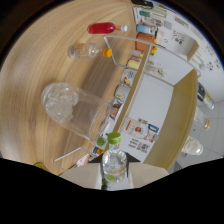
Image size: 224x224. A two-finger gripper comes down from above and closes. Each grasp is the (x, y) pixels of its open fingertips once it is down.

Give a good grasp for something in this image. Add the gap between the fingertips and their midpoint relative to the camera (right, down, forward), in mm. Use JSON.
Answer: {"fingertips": [[92, 62], [96, 40]], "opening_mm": 48, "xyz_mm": [-34, -117, 134]}

